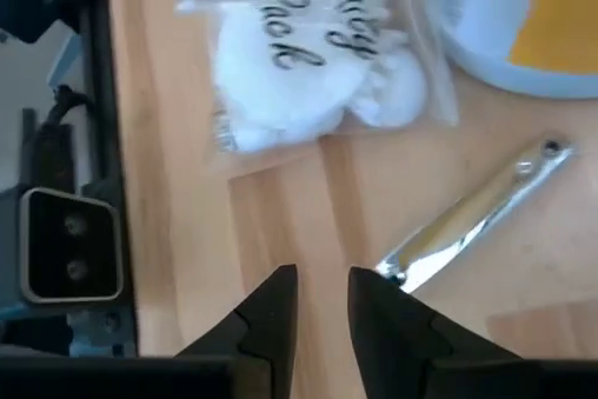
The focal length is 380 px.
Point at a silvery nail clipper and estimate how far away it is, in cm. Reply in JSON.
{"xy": [474, 218], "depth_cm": 13.4}
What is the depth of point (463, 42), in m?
0.132
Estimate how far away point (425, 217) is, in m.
0.141
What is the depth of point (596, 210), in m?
0.125
